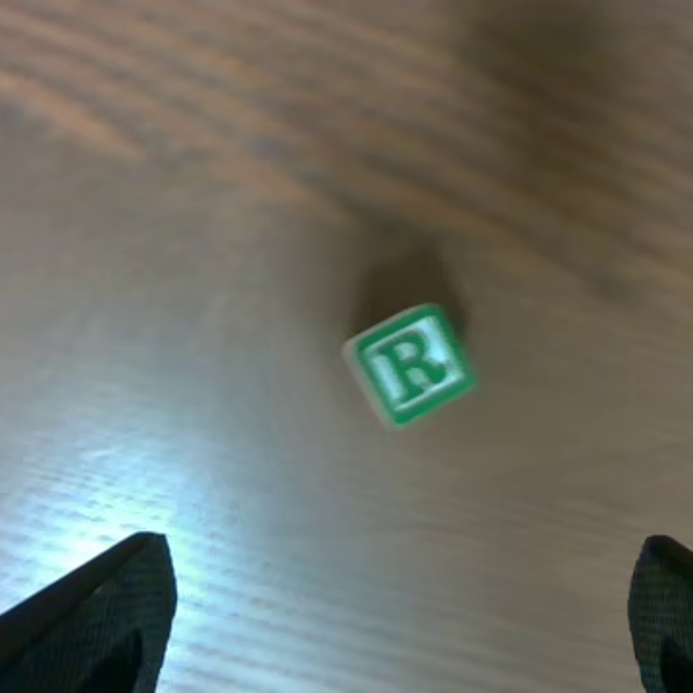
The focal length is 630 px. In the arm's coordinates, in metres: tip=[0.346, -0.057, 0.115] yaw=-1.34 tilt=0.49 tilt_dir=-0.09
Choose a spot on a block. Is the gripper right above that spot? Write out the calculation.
Block: at (407, 359)
Where the gripper would land: (336, 446)
Offset right in the picture: about 0.018 m
Offset up in the picture: about 0.031 m
Picture right, in the arm's axes = (cos(yaw), sin(yaw)) = (cos(-1.34), sin(-1.34)) = (0.229, -0.973)
Picture up, in the arm's axes = (-sin(yaw), cos(yaw)) = (0.973, 0.229)
Move = offset right * picture right + offset up * picture up = 0.018 * (0.229, -0.973) + 0.031 * (0.973, 0.229) = (0.034, -0.010) m
Goal = tip + move = (0.346, -0.057) + (0.034, -0.010) = (0.380, -0.067) m
Distance to move = sqrt(0.034^2 + (-0.010)^2) = 0.035 m
Lined up (within 0.02 m)? 0.035 >= 0.02, so no
